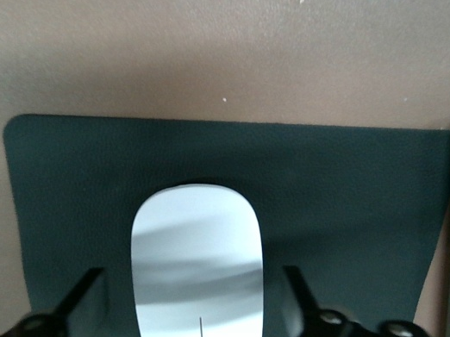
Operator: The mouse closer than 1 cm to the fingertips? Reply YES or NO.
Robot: NO
